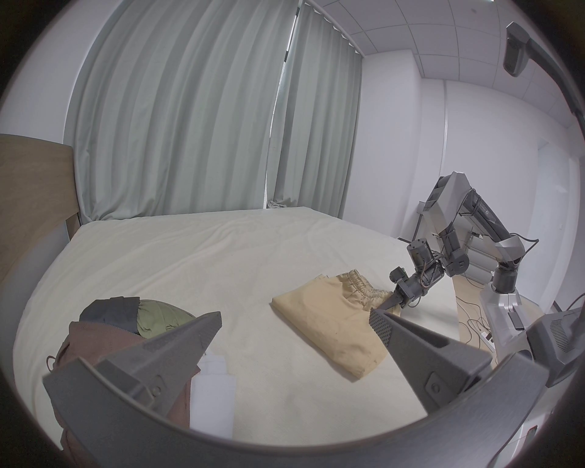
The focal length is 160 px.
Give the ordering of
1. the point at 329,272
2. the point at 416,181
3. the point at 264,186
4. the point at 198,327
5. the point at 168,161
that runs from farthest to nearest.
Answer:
the point at 416,181
the point at 264,186
the point at 168,161
the point at 329,272
the point at 198,327

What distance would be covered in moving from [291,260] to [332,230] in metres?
0.541

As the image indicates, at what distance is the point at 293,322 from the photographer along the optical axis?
12.29 inches

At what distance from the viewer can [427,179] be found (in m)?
1.834

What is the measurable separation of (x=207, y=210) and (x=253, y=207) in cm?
40.2

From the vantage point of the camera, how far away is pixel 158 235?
23.43 inches

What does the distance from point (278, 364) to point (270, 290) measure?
0.668 ft

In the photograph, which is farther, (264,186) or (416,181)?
(416,181)

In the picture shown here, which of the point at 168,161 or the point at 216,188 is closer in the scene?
the point at 168,161

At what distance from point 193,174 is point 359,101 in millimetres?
2374

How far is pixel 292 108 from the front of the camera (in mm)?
1209

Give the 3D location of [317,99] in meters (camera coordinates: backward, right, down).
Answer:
(-1.358, 0.274, -1.434)

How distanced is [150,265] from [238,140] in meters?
1.057

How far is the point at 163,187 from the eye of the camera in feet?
2.805

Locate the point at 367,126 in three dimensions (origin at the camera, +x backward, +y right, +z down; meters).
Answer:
(-1.805, 1.048, -1.502)

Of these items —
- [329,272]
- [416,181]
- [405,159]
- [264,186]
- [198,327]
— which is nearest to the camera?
[198,327]

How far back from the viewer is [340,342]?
0.248 m

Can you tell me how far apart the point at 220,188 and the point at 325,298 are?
1.116 m

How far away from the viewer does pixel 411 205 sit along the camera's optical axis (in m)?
2.025

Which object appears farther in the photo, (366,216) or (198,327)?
(366,216)

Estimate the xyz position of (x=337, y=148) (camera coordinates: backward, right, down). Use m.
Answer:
(-1.788, 0.561, -1.076)

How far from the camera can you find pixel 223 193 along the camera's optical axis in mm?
1165

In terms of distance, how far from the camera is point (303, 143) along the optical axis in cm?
146.3
